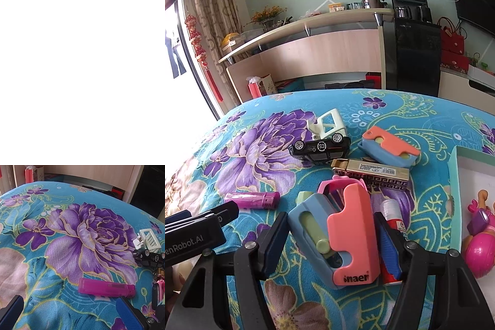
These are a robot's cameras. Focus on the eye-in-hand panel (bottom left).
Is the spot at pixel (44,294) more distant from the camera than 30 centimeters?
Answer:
No
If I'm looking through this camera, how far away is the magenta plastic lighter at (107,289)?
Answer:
About 13.0 centimeters.
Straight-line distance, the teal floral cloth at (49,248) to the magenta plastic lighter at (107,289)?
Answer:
Straight line: 10.3 centimeters.
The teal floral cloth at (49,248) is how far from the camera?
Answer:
The teal floral cloth at (49,248) sits about 16.4 centimeters away.
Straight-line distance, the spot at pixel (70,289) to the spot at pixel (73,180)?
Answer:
Around 170.2 centimeters.
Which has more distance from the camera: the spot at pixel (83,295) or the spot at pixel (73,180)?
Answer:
The spot at pixel (73,180) is the more distant one.
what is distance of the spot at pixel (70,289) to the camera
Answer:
Roughly 13.1 centimeters.
